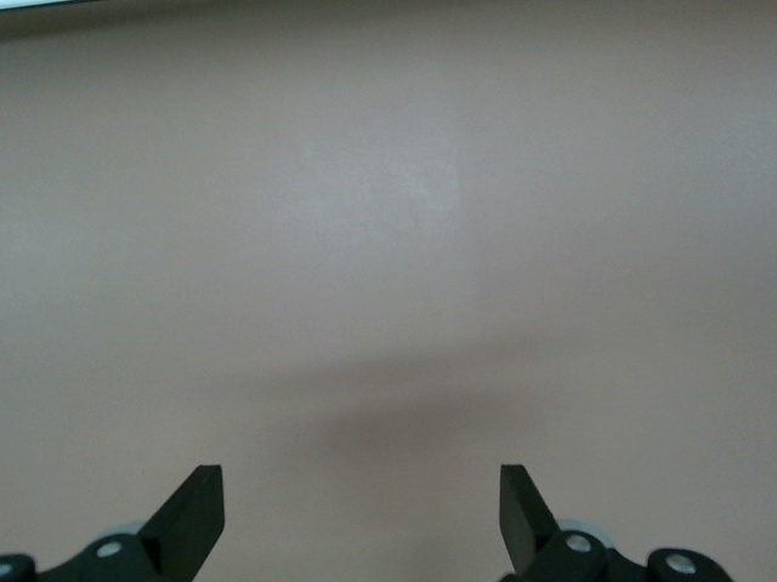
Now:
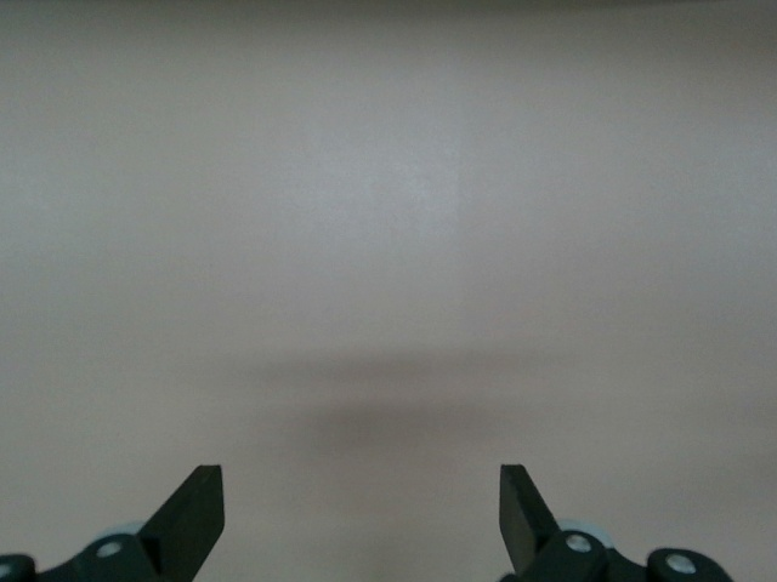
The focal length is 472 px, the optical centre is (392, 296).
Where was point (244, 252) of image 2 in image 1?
[249, 273]
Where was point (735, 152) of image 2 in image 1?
[735, 111]
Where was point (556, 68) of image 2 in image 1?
[543, 49]
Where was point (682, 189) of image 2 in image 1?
[687, 156]
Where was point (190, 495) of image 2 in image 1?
on the gripper
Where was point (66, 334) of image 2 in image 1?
[78, 377]
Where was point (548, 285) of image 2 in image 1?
[561, 270]
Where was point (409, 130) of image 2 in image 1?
[402, 129]
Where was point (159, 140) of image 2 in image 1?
[150, 169]
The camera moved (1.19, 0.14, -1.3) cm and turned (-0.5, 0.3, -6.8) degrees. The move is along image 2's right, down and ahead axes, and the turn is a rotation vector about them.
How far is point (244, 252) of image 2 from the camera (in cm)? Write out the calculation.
In image 1: (249, 273)
Lens distortion: small
Without the rotation = (249, 273) rotated by (0.5, -0.3, 6.8) degrees = (250, 252)
Parallax in x = 250 − 244 = 6 px, too small to triangulate
Estimated depth ≈ 60.5 cm
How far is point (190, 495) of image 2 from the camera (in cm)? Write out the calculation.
In image 1: it moves with the camera, so can't triangulate
Estimated depth ≈ 12.8 cm
